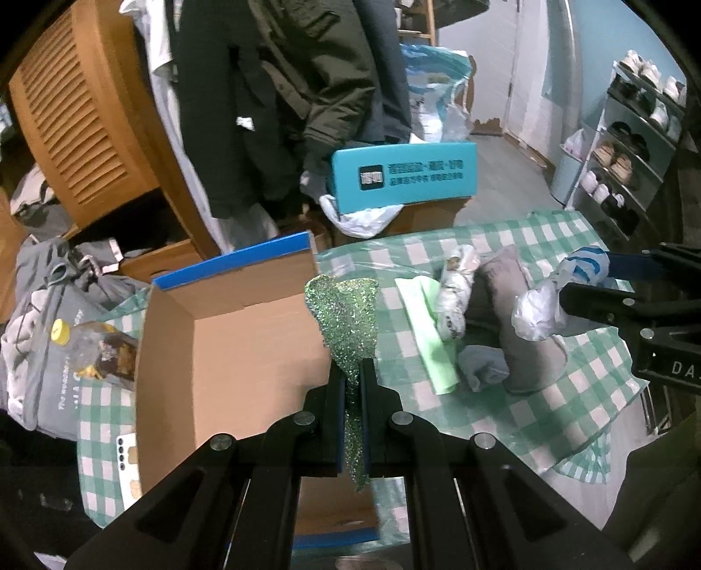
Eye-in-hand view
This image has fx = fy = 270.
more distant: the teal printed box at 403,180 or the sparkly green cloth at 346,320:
the teal printed box
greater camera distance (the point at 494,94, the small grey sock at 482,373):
the point at 494,94
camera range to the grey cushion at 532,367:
27.3 cm
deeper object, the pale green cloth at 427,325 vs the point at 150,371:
the pale green cloth at 427,325
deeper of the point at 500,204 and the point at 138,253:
the point at 500,204
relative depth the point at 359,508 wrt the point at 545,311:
10.2 cm
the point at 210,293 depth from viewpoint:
33.1 cm
